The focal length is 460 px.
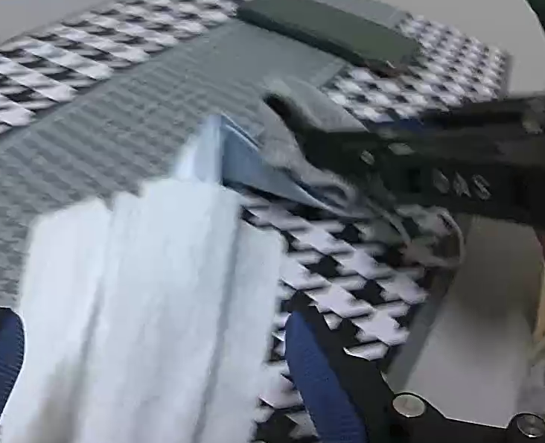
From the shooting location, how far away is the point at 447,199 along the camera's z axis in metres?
0.142

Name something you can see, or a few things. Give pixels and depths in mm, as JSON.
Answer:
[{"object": "houndstooth worktop", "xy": [16, 150], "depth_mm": 228}, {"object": "white tissue", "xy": [141, 330], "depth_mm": 150}]

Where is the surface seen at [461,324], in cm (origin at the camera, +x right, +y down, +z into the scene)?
(8.7, 4.6, 19.2)

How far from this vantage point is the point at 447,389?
168 millimetres

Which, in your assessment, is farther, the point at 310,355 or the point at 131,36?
the point at 131,36

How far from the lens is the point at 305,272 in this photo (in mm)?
200

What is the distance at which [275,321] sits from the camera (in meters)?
0.180

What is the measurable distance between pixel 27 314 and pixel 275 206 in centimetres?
12.5

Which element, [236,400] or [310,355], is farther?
[236,400]

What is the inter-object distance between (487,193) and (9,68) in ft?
1.080

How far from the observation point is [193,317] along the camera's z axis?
15.8 cm

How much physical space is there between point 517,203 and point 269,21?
12.07 inches

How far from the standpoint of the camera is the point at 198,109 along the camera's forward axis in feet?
0.910

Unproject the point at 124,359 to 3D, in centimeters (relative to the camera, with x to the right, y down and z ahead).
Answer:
(-4.8, 4.8, 14.5)

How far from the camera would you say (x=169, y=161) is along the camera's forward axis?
0.238m

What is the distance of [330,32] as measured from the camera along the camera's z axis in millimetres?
360

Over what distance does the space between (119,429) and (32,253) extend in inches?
3.47

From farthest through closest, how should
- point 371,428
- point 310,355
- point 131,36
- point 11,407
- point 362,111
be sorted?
point 131,36 > point 362,111 > point 11,407 > point 310,355 > point 371,428
